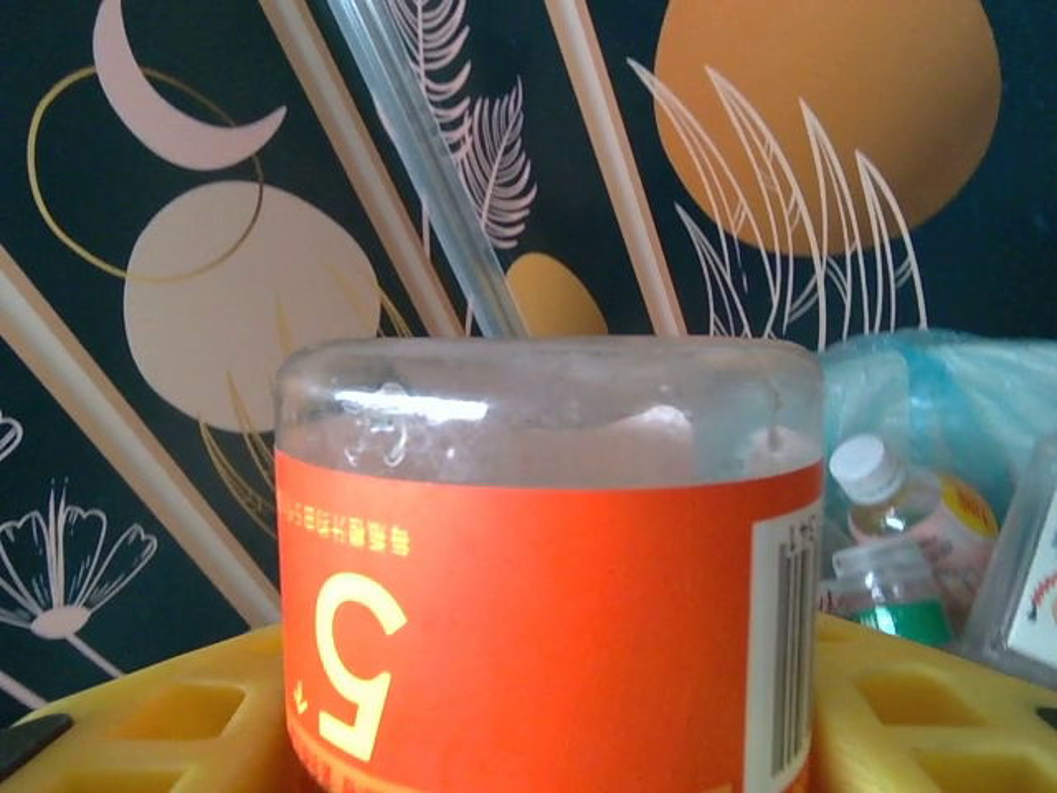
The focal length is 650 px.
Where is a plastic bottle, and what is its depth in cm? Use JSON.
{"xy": [545, 541], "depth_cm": 5.5}
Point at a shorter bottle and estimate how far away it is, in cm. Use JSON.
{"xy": [897, 496], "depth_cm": 31.9}
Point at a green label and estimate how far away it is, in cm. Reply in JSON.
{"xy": [922, 623], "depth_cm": 28.5}
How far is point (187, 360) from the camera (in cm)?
63.3
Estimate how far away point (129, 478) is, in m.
0.616
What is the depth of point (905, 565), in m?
0.296
